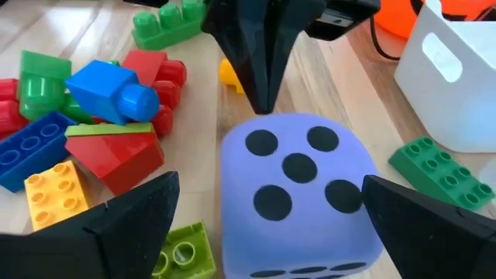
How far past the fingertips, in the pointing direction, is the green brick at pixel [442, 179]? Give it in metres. approximately 0.070 metres
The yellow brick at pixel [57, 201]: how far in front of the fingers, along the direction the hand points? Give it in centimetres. approximately 4.7 centimetres
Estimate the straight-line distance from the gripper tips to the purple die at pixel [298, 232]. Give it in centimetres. approximately 2.3 centimetres
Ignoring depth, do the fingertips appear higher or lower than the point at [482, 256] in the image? higher
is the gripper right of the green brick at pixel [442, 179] nope
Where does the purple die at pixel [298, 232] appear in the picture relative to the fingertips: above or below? below
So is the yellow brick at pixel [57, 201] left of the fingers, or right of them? left
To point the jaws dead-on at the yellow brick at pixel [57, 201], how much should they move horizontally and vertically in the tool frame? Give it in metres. left 0.139 metres and down 0.042 metres
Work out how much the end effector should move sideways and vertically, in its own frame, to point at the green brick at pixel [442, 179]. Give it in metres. right 0.135 metres and down 0.038 metres
